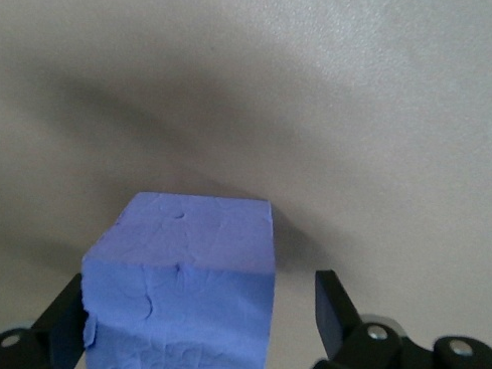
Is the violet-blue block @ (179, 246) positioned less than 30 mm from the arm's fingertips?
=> no
